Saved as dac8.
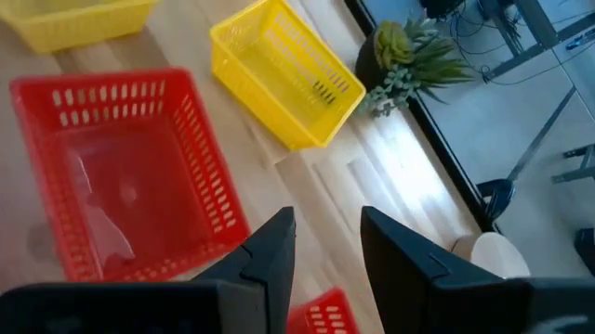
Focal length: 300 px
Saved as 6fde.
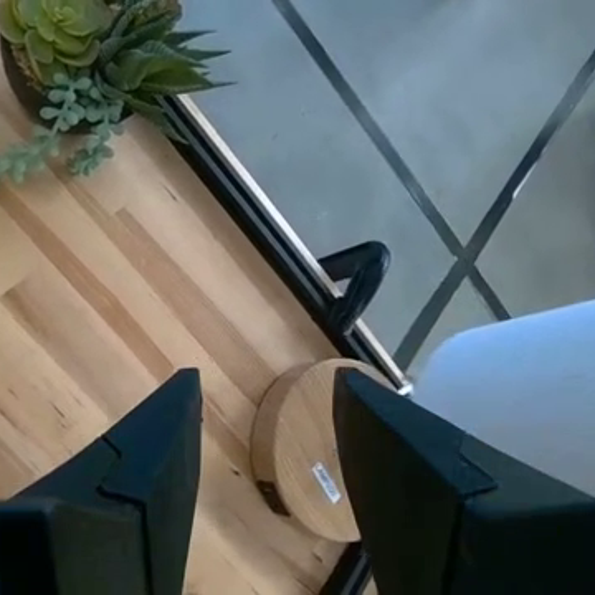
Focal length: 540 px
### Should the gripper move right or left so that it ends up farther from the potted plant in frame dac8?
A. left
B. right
A

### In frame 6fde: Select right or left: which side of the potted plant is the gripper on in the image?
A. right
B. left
A

